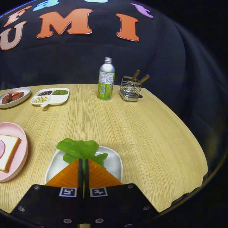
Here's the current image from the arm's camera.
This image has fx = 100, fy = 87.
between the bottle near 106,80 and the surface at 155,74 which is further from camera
The surface at 155,74 is the farther one.
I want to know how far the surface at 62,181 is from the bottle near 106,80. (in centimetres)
Around 39.5 centimetres.
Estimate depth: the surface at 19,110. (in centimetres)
The surface at 19,110 sits about 28.1 centimetres away.
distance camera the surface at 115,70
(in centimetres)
65.4 centimetres or so.
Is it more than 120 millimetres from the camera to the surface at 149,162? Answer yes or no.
Yes
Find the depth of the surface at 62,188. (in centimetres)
5.4 centimetres, roughly.
